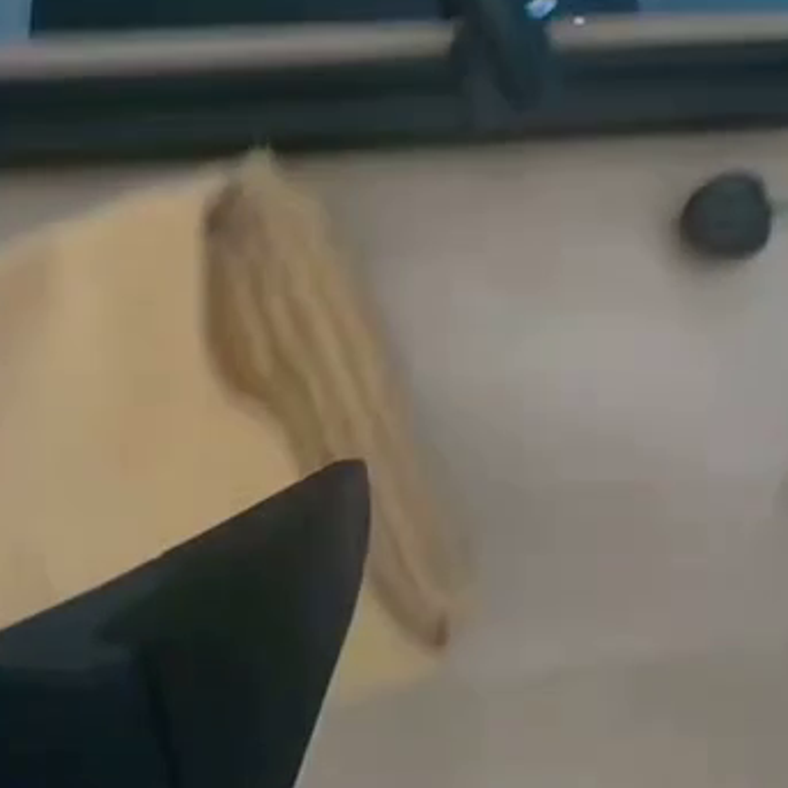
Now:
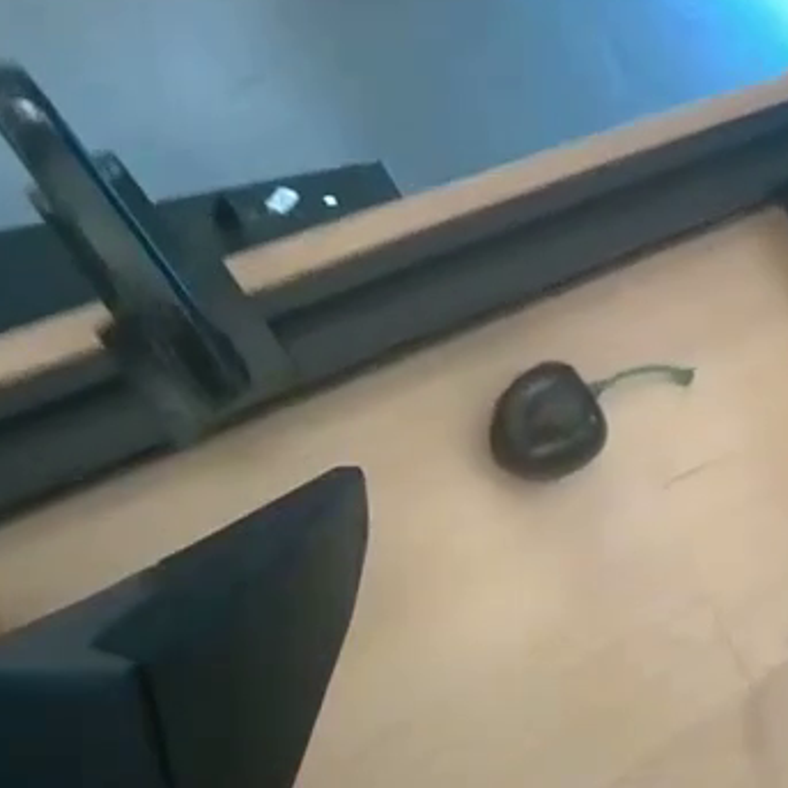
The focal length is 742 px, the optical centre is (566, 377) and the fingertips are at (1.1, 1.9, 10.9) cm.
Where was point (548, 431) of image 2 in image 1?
[726, 225]
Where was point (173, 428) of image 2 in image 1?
[477, 117]
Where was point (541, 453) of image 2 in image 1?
[714, 239]
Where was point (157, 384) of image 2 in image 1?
[478, 89]
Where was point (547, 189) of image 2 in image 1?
out of view
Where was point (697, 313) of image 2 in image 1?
out of view
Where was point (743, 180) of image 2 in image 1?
out of view
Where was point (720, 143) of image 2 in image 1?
out of view
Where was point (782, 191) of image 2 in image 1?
out of view
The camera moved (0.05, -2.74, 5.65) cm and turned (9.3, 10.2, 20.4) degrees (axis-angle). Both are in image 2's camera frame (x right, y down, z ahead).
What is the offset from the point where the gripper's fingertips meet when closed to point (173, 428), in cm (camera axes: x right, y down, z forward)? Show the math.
In image 1: (477, 117)
Lens distortion: small
With the camera's turn undone = (477, 117) rotated by (-9.3, -10.2, -20.4) degrees = (281, 305)
Shift in y = 305 - 428 = -123 px
Pixels from centre = 305 - 377 = -72 px
Depth = (focal length * move down - pixels from centre * move ahead) / shift = (742 * (-2.74) - (-72) * 5.65) / (-123) = (-2033.08 - (-406.8)) / (-123) = -1626.28 / (-123) = 13.2 cm
Right of the camera = (x - centre x) * depth / focal length = (173 - 566) * 13.2 / 742 = -7.0 cm
Down from the camera = (y - centre y) * depth / focal length = (428 - 377) * 13.2 / 742 = 0.9 cm
Offset = (right, down, depth) - fingertips = (-7.0, 0.9, 13.2) - (1.1, 1.9, 10.9) = (-8.1, -1.0, 2.3) cm
Between the fingers? no
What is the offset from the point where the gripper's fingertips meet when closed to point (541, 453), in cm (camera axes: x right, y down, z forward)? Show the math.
In image 1: (714, 239)
Lens distortion: small
With the camera's turn undone = (714, 239) rotated by (-9.3, -10.2, -20.4) degrees = (547, 342)
Shift in y = 342 - 453 = -111 px
Pixels from centre = 342 - 377 = -35 px
Depth = (focal length * move down - pixels from centre * move ahead) / shift = (742 * (-2.74) - (-35) * 5.65) / (-111) = (-2033.08 - (-197.75)) / (-111) = -1835.33 / (-111) = 16.5 cm
Right of the camera = (x - centre x) * depth / focal length = (541 - 566) * 16.5 / 742 = -0.6 cm
Down from the camera = (y - centre y) * depth / focal length = (453 - 377) * 16.5 / 742 = 1.7 cm
Offset = (right, down, depth) - fingertips = (-0.6, 1.7, 16.5) - (1.1, 1.9, 10.9) = (-1.7, -0.2, 5.6) cm
Between the fingers? no
